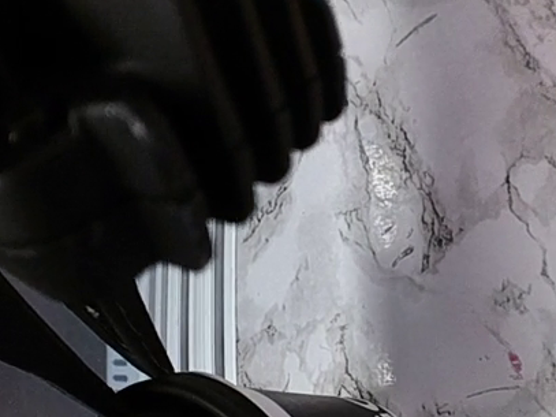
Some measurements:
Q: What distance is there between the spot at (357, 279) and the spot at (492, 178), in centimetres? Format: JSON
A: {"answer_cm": 7.9}
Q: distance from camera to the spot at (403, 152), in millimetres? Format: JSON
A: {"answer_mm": 223}
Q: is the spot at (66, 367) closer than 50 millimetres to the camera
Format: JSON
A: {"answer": false}
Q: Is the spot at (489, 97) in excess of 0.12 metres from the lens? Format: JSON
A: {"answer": true}
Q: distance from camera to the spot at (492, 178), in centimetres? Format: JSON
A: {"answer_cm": 19.3}
